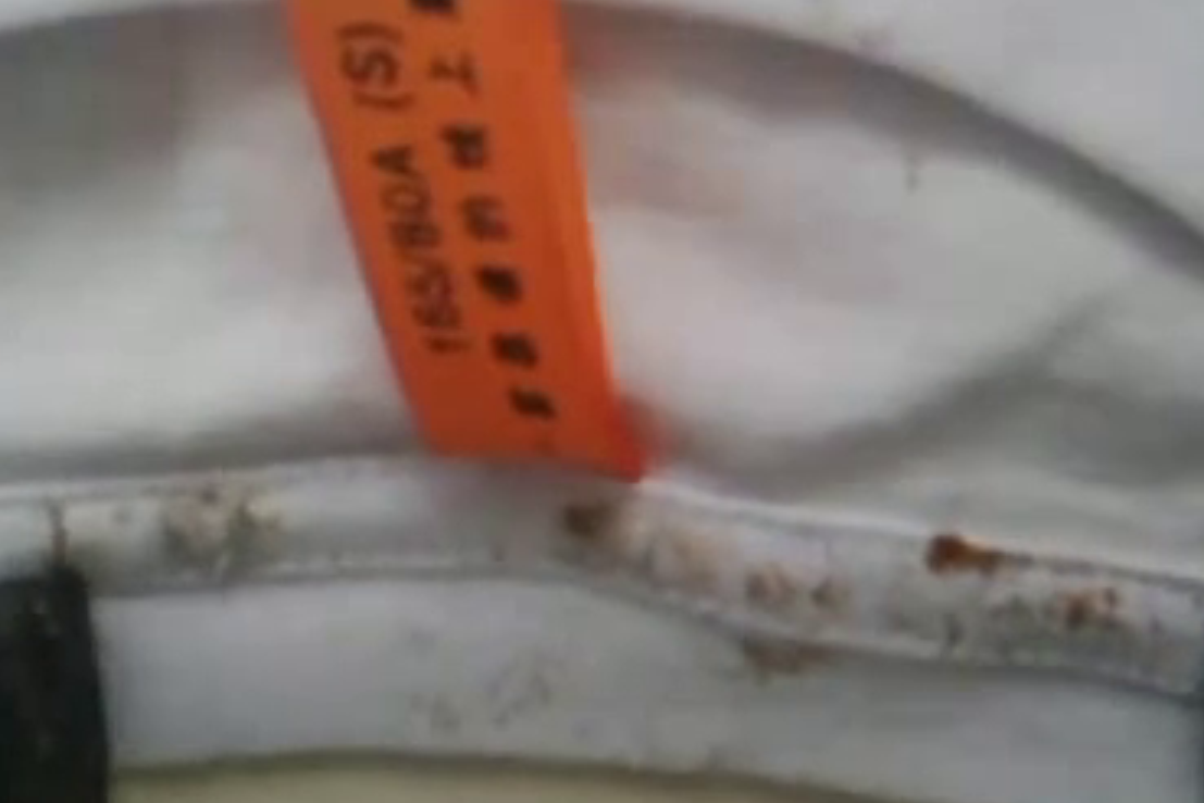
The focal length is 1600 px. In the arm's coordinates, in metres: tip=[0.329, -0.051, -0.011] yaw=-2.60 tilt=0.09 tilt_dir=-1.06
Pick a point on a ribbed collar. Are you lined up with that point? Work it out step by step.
Ribbed collar: pixel (677, 670)
Going straight down, the gripper lands at: (655, 665)
Offset right in the image ≈ 0.001 m
Offset up in the image ≈ -0.001 m
Image right, in the arm's axes = (cos(yaw), sin(yaw)) = (cos(-2.60), sin(-2.60)) = (-0.857, -0.516)
Image up, in the arm's axes = (-sin(yaw), cos(yaw)) = (0.516, -0.857)
Move = offset right × image right + offset up × image up = 0.001 × (-0.857, -0.516) + (-0.001) × (0.516, -0.857) = (-0.001, 0.000) m
Target = tip + move = (0.329, -0.051) + (-0.001, 0.000) = (0.328, -0.051) m
Distance to move = √((-0.001)² + 0.000²) = 0.001 m
Lined up (within 0.02 m)? 0.001 < 0.02, so yes
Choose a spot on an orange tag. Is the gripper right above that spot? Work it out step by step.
Orange tag: pixel (448, 128)
Going straight down, the gripper lands at: (655, 665)
Offset right in the image ≈ -0.013 m
Offset up in the image ≈ 0.044 m
Image right, in the arm's axes = (cos(yaw), sin(yaw)) = (cos(-2.60), sin(-2.60)) = (-0.857, -0.516)
Image up, in the arm's axes = (-sin(yaw), cos(yaw)) = (0.516, -0.857)
Move = offset right × image right + offset up × image up = -0.013 × (-0.857, -0.516) + 0.044 × (0.516, -0.857) = (0.034, -0.031) m
Target = tip + move = (0.329, -0.051) + (0.034, -0.031) = (0.363, -0.082) m
Distance to move = √(0.034² + (-0.031)²) = 0.046 m
Lined up (within 0.02 m)? 0.046 ≥ 0.02, so no
